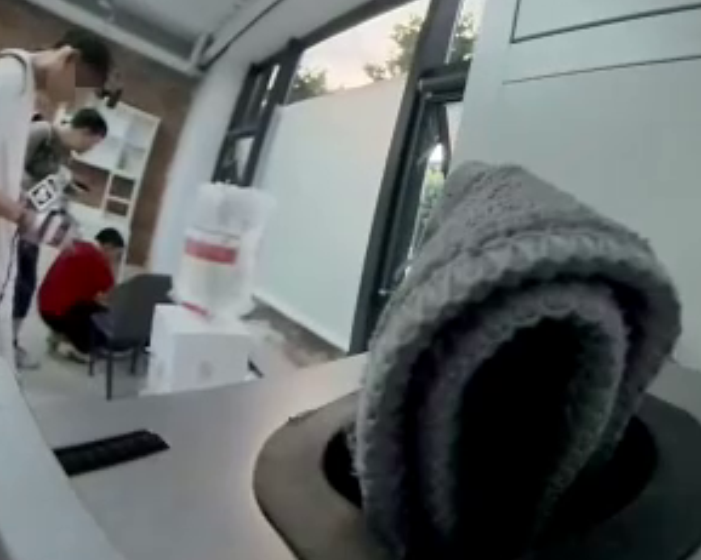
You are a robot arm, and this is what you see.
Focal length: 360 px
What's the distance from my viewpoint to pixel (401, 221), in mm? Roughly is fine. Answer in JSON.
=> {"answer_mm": 1332}
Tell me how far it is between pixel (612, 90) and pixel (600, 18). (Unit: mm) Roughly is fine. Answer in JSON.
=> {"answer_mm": 49}
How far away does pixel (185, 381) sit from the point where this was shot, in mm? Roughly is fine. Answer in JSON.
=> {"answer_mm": 1321}
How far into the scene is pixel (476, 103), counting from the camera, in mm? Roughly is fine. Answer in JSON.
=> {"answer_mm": 197}
